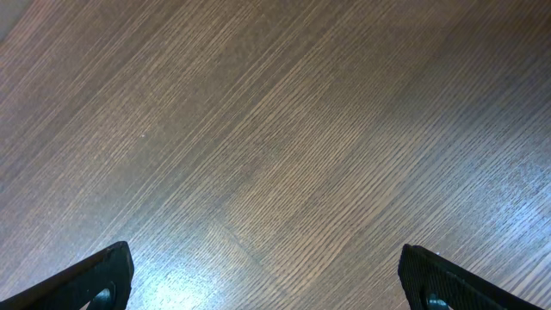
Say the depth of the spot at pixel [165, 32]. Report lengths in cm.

Around 27.0 cm

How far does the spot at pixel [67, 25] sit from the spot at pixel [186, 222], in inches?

Around 9.2 in

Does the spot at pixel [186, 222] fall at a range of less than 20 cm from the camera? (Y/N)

N

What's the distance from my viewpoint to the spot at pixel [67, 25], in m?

Around 0.281 m

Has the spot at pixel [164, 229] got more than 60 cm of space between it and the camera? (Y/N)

N

